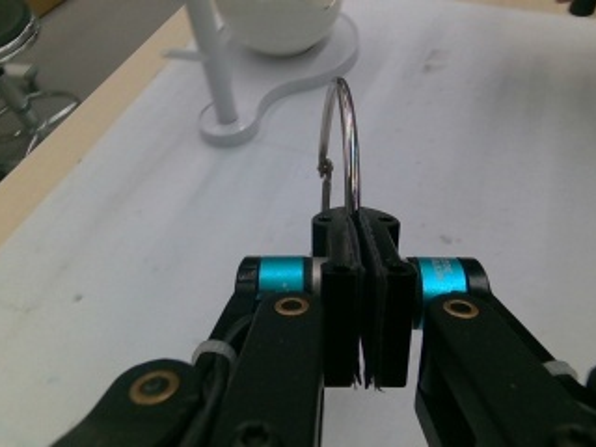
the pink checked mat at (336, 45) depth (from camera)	pink checked mat not found
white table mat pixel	(514, 187)
